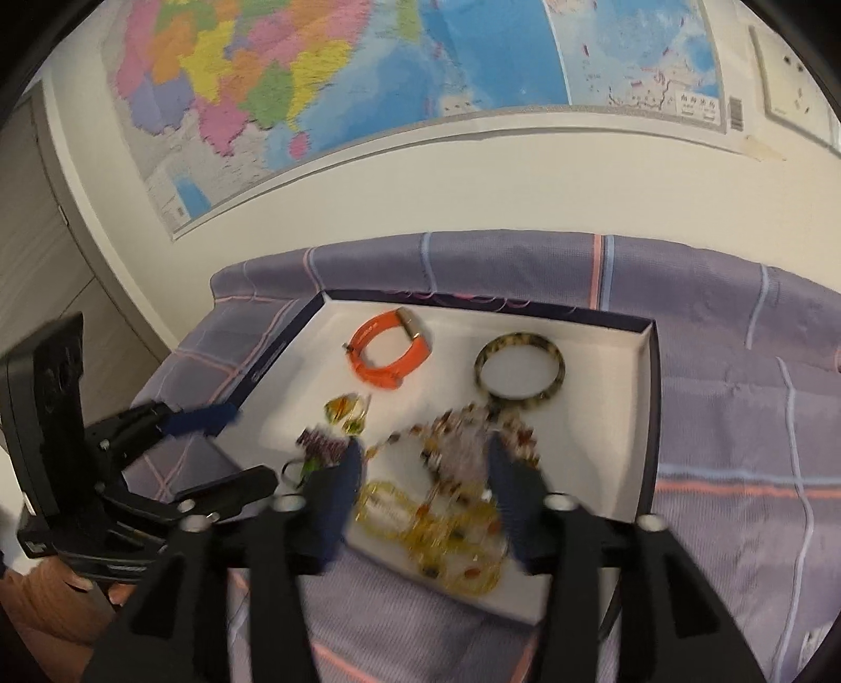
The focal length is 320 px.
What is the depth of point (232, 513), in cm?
12.0
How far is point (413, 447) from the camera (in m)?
0.199
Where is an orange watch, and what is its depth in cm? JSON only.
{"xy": [387, 378], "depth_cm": 22.5}
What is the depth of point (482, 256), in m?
0.282
